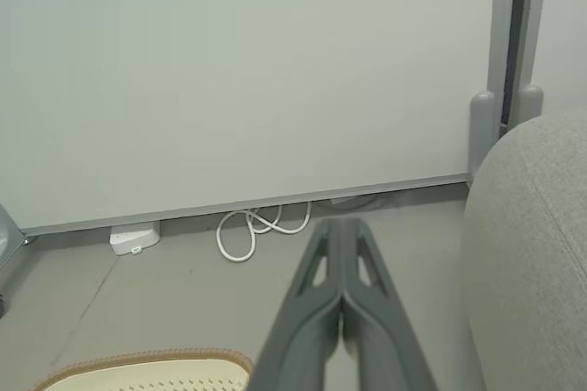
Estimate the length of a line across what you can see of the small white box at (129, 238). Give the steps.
Actual size ≈ 10.0 cm
Edges: (109, 241), (159, 236)
Apparent size = sqrt((159 - 109)^2 + (241 - 236)^2) = 50 px
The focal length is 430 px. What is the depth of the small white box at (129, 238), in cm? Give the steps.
Distance = focal length * actual size / apparent size = 430 * 10.0 / 50 = 86.0 cm
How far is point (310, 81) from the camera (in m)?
0.696
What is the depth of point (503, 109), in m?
0.746
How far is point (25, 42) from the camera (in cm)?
63.9
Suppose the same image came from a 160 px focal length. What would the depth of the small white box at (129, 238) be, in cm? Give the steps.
Distance = focal length * actual size / apparent size = 160 * 10.0 / 50 = 32.0 cm
